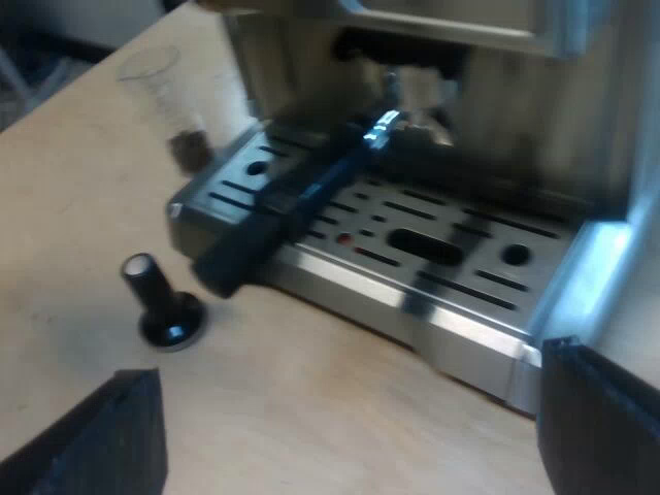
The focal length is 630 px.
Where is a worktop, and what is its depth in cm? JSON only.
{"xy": [309, 413], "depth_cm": 41.1}
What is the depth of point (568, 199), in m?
0.422
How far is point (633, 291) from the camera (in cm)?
43.3
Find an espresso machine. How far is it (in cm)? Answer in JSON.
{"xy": [608, 144], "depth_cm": 38.0}
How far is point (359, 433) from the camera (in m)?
0.395
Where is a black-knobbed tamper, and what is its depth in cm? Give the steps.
Location: (163, 304)
Opposite edges: (120, 272), (193, 338)
Size in the image = sqrt((193 - 120)^2 + (338 - 272)^2) = 98 px
Actual size: about 7.1 cm
Depth = focal length * actual size / size in the image = 630 * 7.1 / 98 = 45.6 cm
